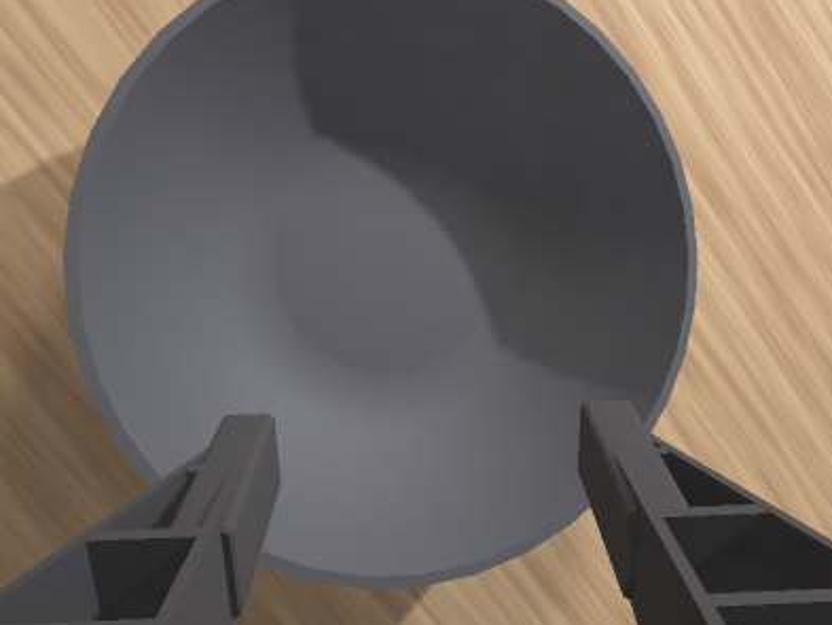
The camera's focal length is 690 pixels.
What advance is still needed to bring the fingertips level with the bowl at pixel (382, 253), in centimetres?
approximately 8.6 cm

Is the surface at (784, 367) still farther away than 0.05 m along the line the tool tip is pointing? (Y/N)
Y

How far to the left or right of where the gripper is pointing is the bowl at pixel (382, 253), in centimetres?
1.3 cm to the left

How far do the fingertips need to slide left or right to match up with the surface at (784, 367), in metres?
0.131 m to the right

